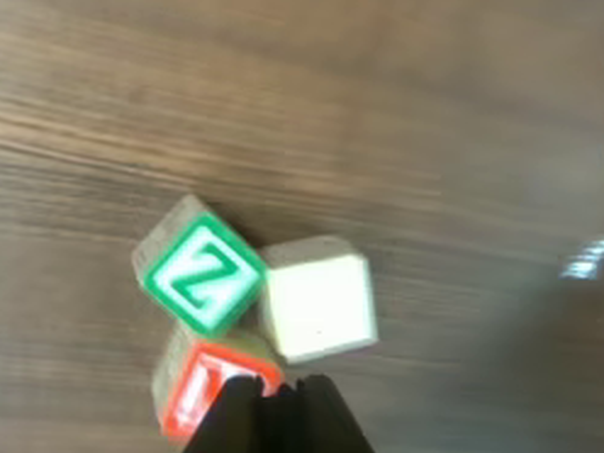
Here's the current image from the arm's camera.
What's the actual width across the block at (196,259)? Use mm.
roughly 36 mm
Looking at this photo, what's the depth of the block at (196,259)? Use mm.
roughly 238 mm
